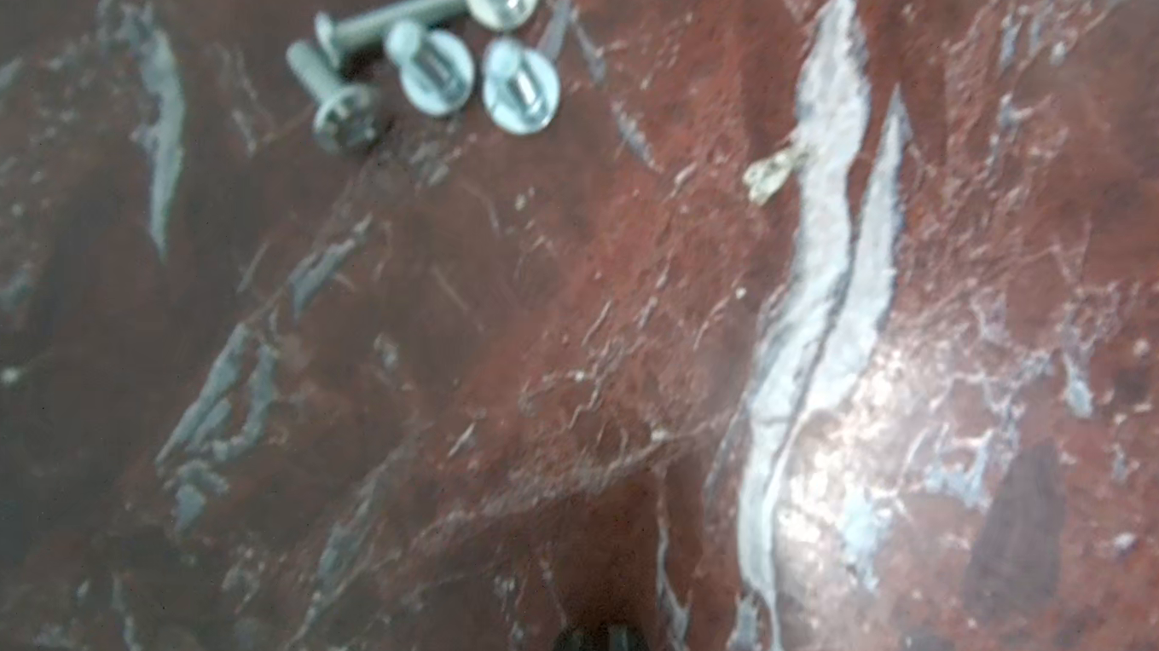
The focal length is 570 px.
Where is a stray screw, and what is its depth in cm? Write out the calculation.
Position in the image: (431, 58)
Opposite edges: (400, 79), (466, 48)
Span in pixels = sqrt((466 - 400)^2 + (79 - 48)^2) = 73 px
Real span ≈ 1.1 cm
Depth = focal length * real span / span in pixels = 570 * 1.1 / 73 = 8.6 cm
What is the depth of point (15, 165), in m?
0.095
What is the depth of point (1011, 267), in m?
0.090
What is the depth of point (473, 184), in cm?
9.3
